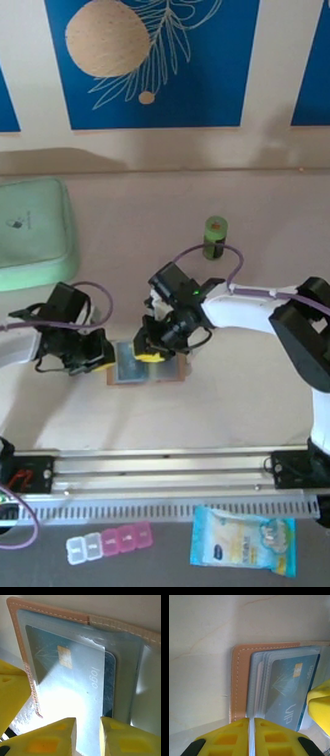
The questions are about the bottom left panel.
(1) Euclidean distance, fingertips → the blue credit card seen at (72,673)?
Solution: 1 inch.
